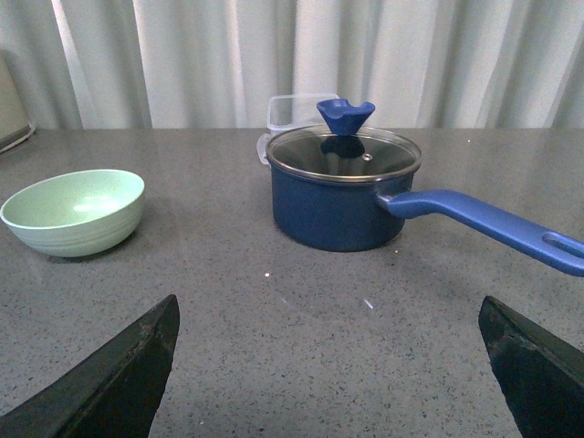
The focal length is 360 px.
Q1. Question for the scene: gripper goes 60cm ahead in its facing direction — is the navy saucepan at pixel (x=342, y=195) still beyond it? True or false?
A1. False

Q2. Left or right of the claw is the navy saucepan at pixel (x=342, y=195)?
A2. The answer is right.

